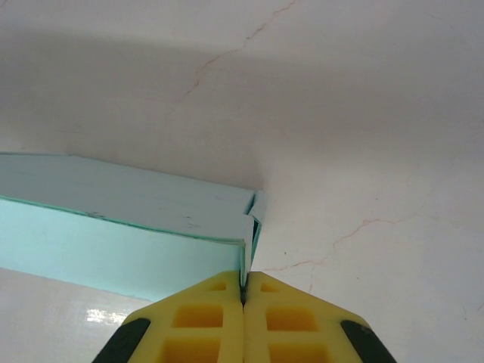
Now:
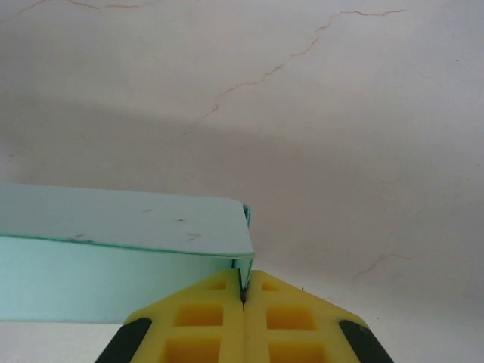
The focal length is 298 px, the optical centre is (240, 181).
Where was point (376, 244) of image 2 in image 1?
[360, 210]
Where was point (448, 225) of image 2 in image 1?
[440, 188]
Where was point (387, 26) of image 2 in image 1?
out of view
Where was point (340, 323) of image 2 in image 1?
on the gripper
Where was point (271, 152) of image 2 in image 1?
[254, 124]
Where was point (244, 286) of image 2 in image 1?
on the gripper
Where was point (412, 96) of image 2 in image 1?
[414, 44]
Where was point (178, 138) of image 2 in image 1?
[162, 118]
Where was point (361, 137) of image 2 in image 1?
[350, 99]
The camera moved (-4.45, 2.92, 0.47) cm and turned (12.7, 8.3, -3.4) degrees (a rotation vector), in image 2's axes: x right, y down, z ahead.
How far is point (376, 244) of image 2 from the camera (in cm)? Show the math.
Match in image 1: (360, 210)
Lens distortion: small
Corrected for the turn = (360, 210) rotated by (-12.7, -8.3, 3.4) degrees = (313, 282)
Disparity in x = 313 − 376 = -63 px
Pixels from centre = 313 − 240 = 73 px
Depth = (focal length × move right − pixels from centre × move ahead) ÷ disparity = (298 × (-4.45) − 73 × 0.47) ÷ (-63) = (-1326.1 − 34.31) ÷ (-63) = -1360.41 ÷ (-63) = 21.6 cm
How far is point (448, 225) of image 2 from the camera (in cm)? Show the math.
Match in image 1: (440, 188)
Lens distortion: small
Corrected for the turn = (440, 188) rotated by (-12.7, -8.3, 3.4) degrees = (385, 263)
Disparity in x = 385 − 448 = -63 px
Pixels from centre = 385 − 240 = 145 px
Depth = (focal length × move right − pixels from centre × move ahead) ÷ disparity = (298 × (-4.45) − 145 × 0.47) ÷ (-63) = (-1326.1 − 68.15) ÷ (-63) = -1394.25 ÷ (-63) = 22.1 cm
